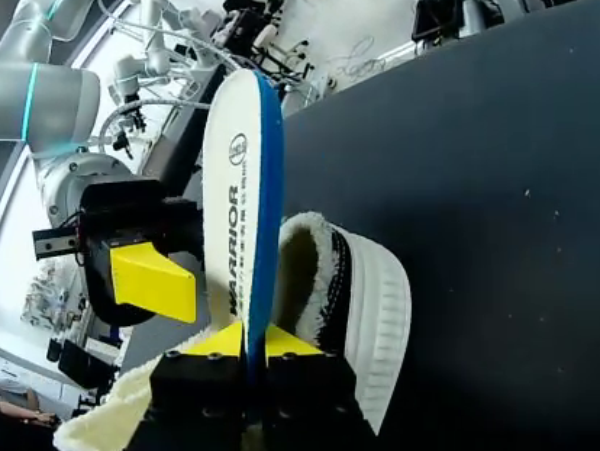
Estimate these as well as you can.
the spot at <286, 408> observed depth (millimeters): 70
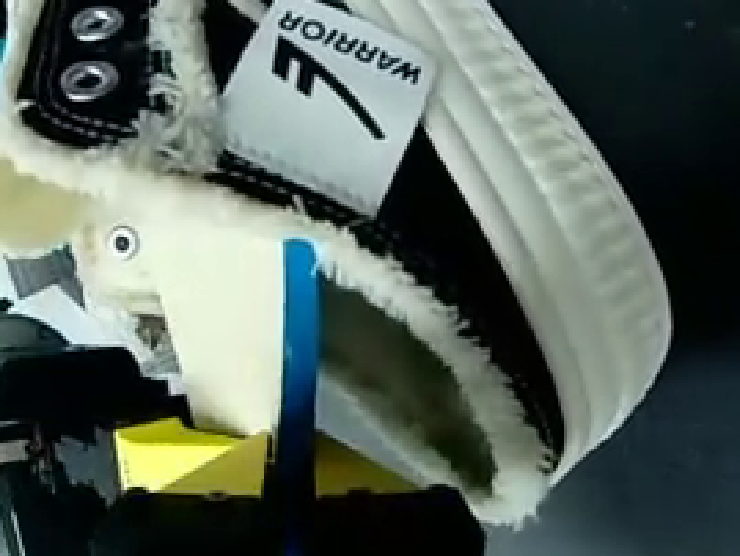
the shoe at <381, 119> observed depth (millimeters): 104
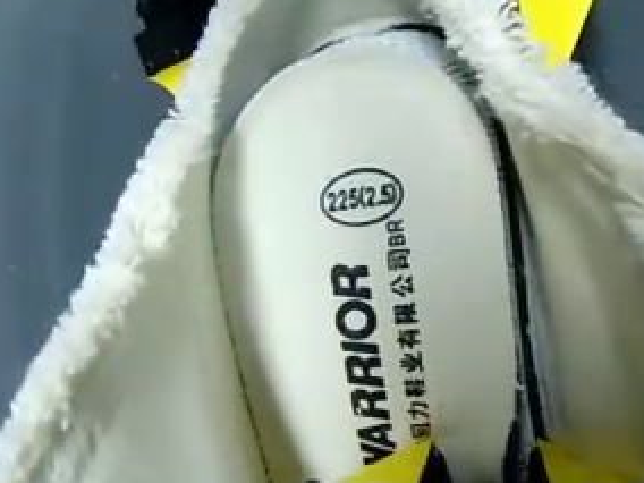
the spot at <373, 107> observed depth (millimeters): 103
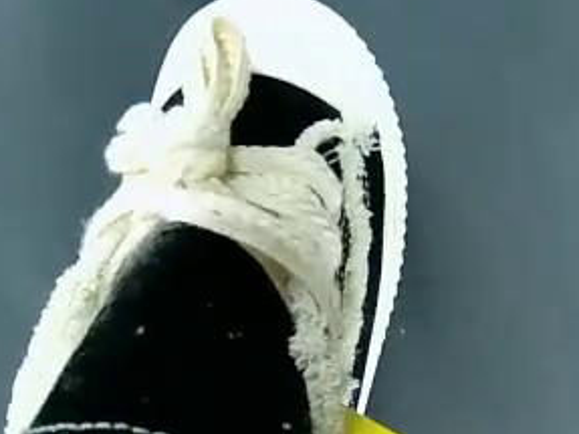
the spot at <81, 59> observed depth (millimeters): 206
